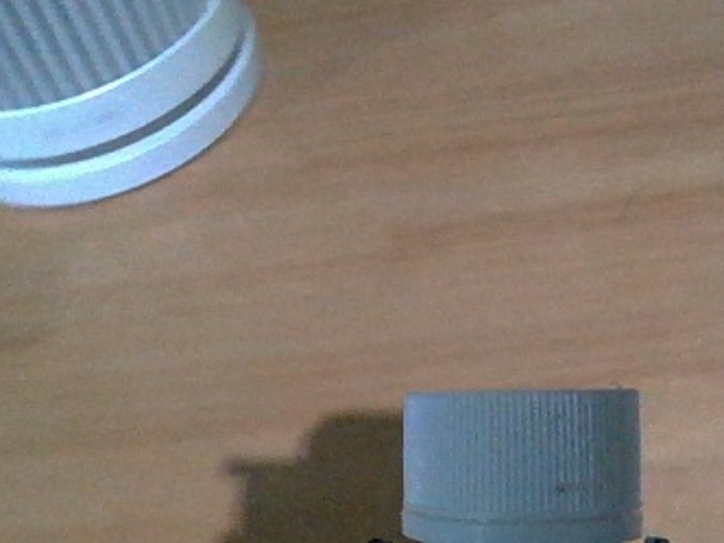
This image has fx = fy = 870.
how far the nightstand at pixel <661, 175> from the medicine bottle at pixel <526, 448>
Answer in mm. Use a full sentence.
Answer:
A straight line from the nightstand at pixel <661, 175> to the medicine bottle at pixel <526, 448> would be 213 millimeters long.
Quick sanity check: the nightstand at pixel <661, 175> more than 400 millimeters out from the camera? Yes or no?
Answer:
no
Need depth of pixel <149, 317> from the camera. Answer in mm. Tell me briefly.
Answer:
Looking through the camera, pixel <149, 317> is about 275 millimeters away.
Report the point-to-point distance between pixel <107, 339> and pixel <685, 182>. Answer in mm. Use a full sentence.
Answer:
Taking depth into account, pixel <107, 339> and pixel <685, 182> are 186 millimeters apart.
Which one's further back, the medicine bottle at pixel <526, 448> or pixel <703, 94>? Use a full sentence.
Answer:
Seen from the camera, of the medicine bottle at pixel <526, 448> and pixel <703, 94> the further one is pixel <703, 94>.
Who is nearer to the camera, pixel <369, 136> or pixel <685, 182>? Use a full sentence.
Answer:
Looking at pixel <369, 136> and pixel <685, 182>, what sits nearer the lens is pixel <685, 182>.
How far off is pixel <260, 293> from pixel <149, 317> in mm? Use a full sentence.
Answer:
A string stretched from pixel <149, 317> to pixel <260, 293> would measure 35 millimeters.
